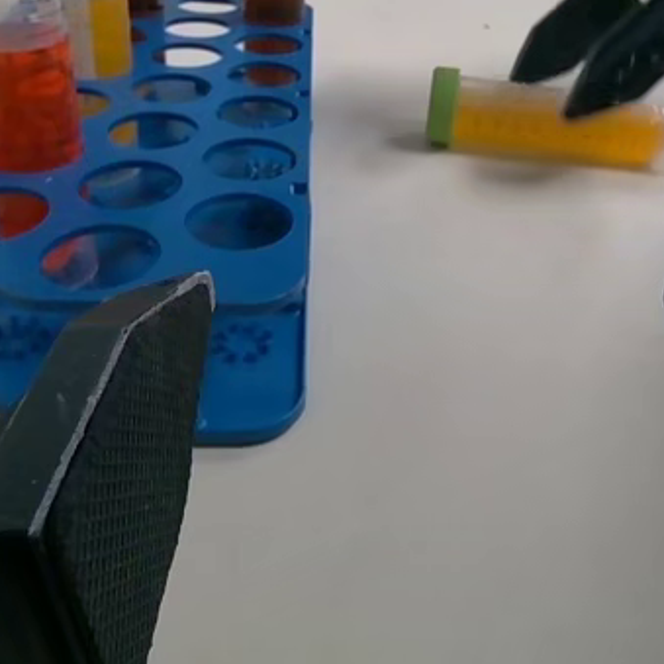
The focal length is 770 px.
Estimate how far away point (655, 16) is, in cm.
29.5
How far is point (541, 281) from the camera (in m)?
0.264
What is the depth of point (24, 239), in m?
0.185
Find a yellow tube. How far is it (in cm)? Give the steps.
Position in the image: (549, 126)
Opposite edges: (546, 161), (558, 91)
Size in the image = √((558 - 546)² + (161 - 91)²) = 71 px
True size ≈ 3.1 cm
Distance from the camera = focal length × true size / size in the image = 770 × 3.1 / 71 = 33.6 cm
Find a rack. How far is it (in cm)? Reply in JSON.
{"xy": [104, 220], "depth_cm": 19.6}
